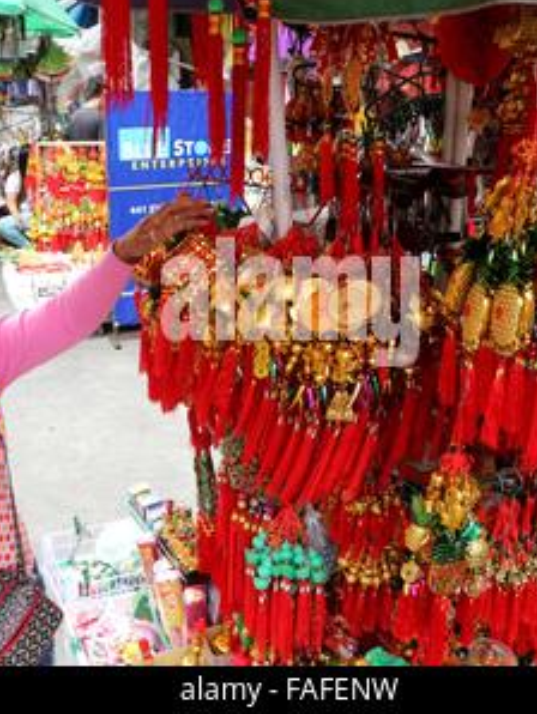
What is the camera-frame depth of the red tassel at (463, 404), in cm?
157.8
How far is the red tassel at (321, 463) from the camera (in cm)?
160.4
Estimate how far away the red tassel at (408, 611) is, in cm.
182.8
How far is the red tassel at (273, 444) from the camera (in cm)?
162.0
